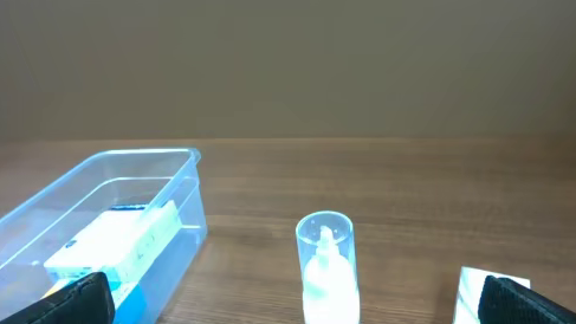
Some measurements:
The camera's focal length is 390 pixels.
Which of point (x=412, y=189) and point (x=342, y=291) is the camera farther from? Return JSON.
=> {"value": "point (x=412, y=189)"}
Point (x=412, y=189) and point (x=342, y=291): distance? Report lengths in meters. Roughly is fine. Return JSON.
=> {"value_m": 0.29}
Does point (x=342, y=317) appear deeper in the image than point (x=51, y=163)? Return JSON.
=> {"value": false}
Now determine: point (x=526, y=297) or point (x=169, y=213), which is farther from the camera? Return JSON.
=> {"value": "point (x=169, y=213)"}
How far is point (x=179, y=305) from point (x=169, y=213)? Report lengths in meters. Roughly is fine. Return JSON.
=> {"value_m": 0.08}
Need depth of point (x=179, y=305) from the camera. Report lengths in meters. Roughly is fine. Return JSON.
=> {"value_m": 0.34}
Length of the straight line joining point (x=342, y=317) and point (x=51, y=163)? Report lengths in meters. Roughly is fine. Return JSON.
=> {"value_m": 0.67}
